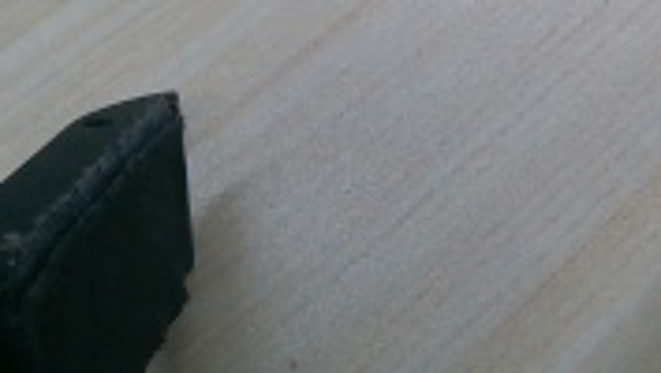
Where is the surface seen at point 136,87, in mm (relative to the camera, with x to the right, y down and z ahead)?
(-28, -15, 121)

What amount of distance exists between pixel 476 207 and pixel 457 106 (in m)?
0.015

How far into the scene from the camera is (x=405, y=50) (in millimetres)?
117

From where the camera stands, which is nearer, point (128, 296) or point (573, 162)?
point (128, 296)

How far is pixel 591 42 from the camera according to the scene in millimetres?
114

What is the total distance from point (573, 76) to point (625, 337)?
1.45 inches

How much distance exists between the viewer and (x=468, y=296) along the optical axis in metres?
0.104

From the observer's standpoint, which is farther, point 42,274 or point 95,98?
point 95,98

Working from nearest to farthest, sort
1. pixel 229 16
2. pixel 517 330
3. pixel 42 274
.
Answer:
pixel 42 274
pixel 517 330
pixel 229 16

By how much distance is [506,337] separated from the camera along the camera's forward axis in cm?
10.1

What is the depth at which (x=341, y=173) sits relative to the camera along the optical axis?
0.112 metres

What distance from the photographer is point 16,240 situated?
0.067m

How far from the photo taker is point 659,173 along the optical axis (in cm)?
10.6

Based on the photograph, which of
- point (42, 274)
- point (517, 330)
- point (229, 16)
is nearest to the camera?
point (42, 274)

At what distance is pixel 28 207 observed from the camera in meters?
0.071

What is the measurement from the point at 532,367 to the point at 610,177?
2.7cm

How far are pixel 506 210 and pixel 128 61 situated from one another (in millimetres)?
59

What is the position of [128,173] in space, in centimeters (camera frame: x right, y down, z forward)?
(-1.9, -0.2, 8.0)

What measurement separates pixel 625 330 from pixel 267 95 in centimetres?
5.8

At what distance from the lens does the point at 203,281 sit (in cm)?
10.9

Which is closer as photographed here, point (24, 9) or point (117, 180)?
point (117, 180)

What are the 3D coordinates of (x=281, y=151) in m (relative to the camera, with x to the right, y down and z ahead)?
(-0.006, -0.005, 0.114)

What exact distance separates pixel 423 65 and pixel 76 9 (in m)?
0.054
